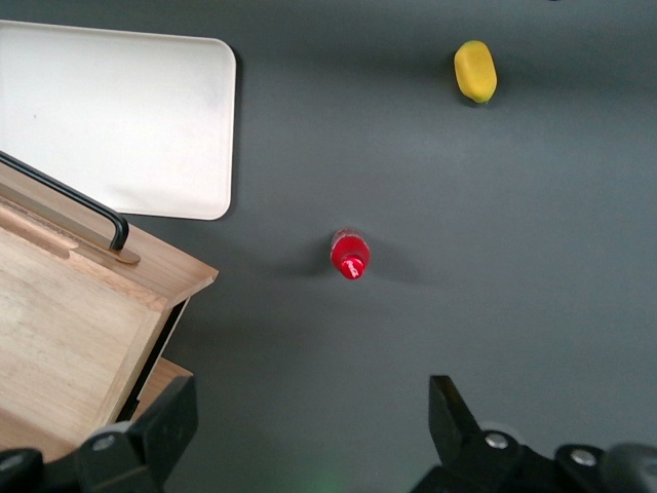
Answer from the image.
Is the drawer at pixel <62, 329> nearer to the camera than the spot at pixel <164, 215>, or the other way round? drawer at pixel <62, 329>
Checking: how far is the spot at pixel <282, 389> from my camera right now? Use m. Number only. 0.687
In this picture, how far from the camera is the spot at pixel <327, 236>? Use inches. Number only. 25.2
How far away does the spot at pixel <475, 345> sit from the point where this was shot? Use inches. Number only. 26.5
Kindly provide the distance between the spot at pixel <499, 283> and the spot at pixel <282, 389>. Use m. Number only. 0.410
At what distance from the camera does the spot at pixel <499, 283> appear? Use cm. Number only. 65.4
